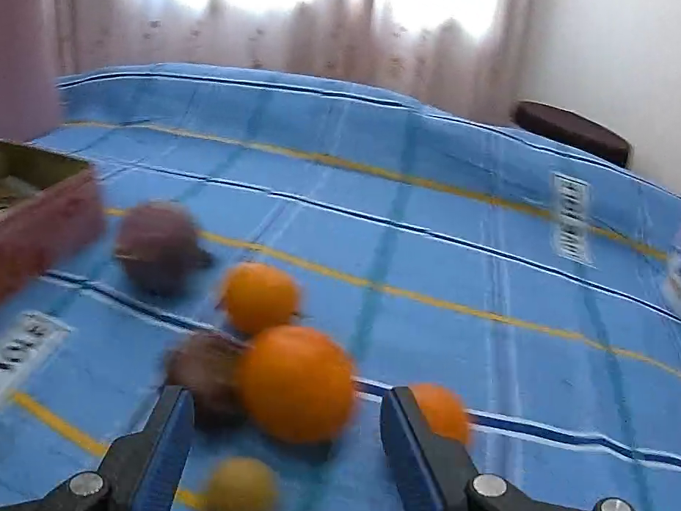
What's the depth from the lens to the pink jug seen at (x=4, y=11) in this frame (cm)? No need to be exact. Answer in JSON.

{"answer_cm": 36}

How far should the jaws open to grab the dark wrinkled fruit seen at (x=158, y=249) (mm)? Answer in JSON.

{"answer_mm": 44}

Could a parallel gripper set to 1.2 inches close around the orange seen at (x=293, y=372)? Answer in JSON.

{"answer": false}

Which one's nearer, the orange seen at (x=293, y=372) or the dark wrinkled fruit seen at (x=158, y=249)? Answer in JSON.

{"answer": "orange"}

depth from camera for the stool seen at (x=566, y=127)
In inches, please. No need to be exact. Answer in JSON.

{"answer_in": 62}

